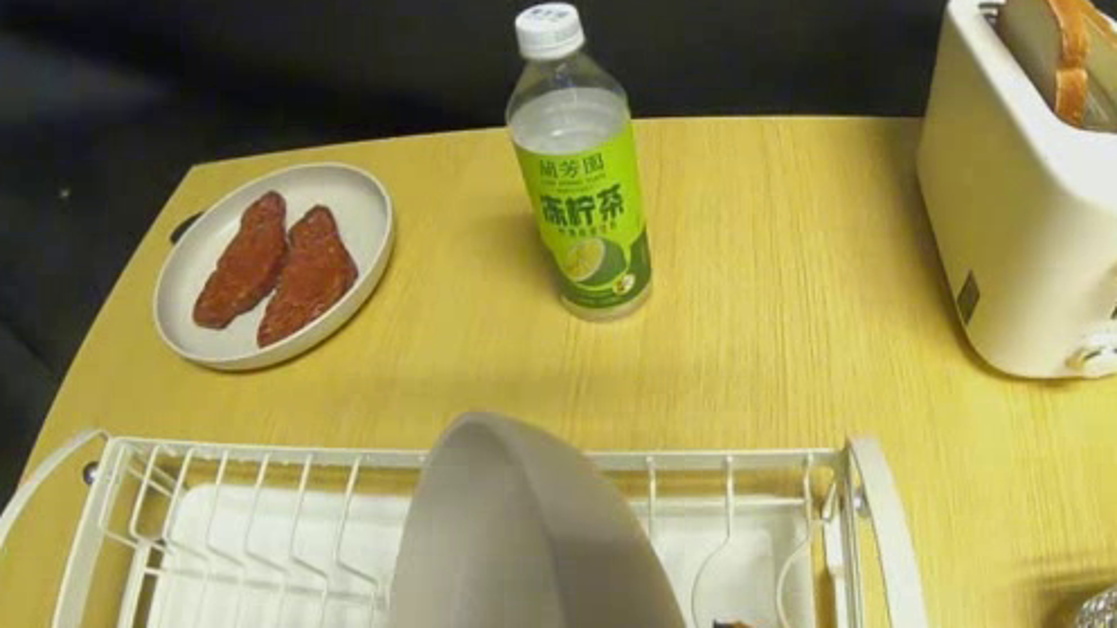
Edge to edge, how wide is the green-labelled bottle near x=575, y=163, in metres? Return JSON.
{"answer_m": 0.059}
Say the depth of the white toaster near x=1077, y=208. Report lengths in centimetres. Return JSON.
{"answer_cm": 28.7}
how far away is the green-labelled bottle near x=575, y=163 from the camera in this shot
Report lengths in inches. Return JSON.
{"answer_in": 13.6}
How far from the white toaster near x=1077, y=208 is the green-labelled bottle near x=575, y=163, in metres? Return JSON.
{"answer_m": 0.237}
